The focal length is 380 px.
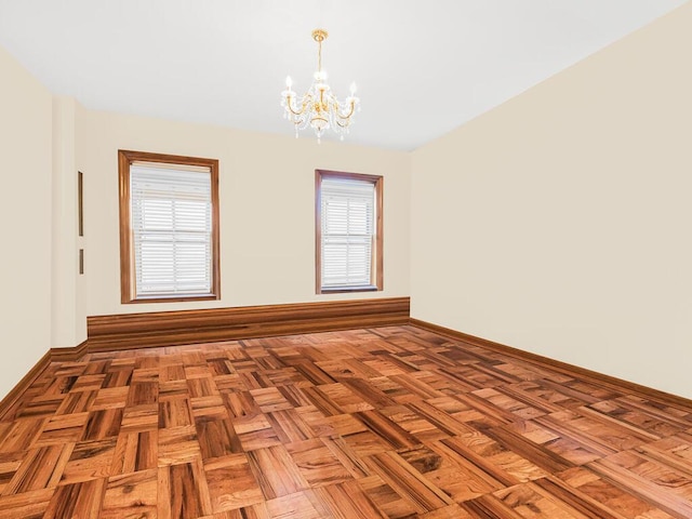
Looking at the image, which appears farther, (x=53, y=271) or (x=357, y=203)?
(x=357, y=203)

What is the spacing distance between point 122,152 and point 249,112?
1540 mm

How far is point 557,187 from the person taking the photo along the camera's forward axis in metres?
3.66

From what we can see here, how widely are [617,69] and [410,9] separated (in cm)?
188

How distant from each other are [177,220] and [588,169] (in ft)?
14.7

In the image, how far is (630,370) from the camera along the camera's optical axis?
306 cm

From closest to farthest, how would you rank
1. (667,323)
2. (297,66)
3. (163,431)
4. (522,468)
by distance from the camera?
1. (522,468)
2. (163,431)
3. (667,323)
4. (297,66)

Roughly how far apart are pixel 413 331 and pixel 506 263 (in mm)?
1766

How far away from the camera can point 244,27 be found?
2758 millimetres

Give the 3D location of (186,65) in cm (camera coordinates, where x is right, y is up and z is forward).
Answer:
(-139, 169, 330)

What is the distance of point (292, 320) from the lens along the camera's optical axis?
5266mm

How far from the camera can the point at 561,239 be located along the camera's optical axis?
142 inches

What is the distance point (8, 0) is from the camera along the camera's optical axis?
7.99 feet

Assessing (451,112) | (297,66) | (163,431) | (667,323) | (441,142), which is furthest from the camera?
(441,142)

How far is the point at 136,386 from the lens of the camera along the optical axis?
3160 millimetres

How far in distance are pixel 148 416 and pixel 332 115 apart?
3543mm

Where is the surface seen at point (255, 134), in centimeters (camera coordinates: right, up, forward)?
(-120, 166, 505)

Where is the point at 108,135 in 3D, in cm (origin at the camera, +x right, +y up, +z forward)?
(-273, 142, 436)

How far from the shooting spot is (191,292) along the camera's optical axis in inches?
190

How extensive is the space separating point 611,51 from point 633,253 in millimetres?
1677

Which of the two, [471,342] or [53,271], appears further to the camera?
[471,342]

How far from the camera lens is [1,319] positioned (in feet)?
8.72
